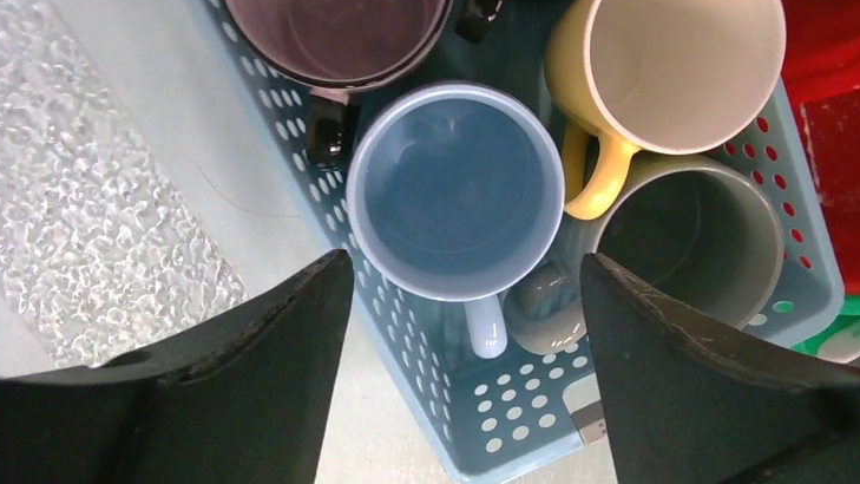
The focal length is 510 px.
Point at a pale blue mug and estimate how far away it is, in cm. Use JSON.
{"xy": [488, 168], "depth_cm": 24.9}
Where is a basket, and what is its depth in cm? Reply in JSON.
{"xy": [488, 407], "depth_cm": 27.8}
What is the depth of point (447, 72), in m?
0.281
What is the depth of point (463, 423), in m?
0.271
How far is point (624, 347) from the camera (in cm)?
10.4
